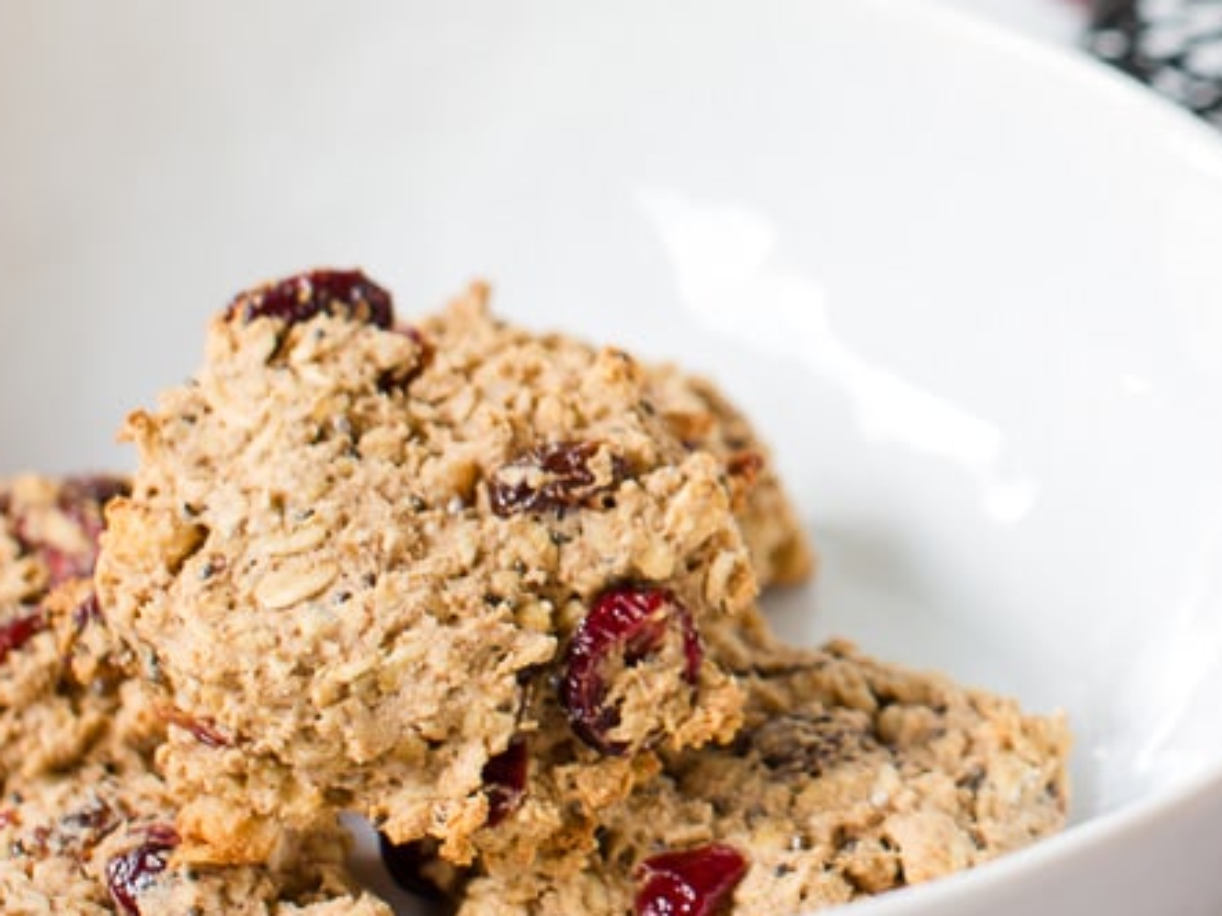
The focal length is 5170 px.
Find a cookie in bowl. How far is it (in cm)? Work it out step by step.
Pixel: (412, 564)
Endpoints: (100, 578), (740, 544)
Size in the image = √((740 − 100)² + (578 − 544)²) = 641 px
Real size ≈ 5.5 cm
Depth = focal length × real size ÷ size in the image = 5170 × 5.5 ÷ 641 = 44.4 cm
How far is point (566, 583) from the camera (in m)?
0.445
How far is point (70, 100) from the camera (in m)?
0.552
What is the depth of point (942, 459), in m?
0.535
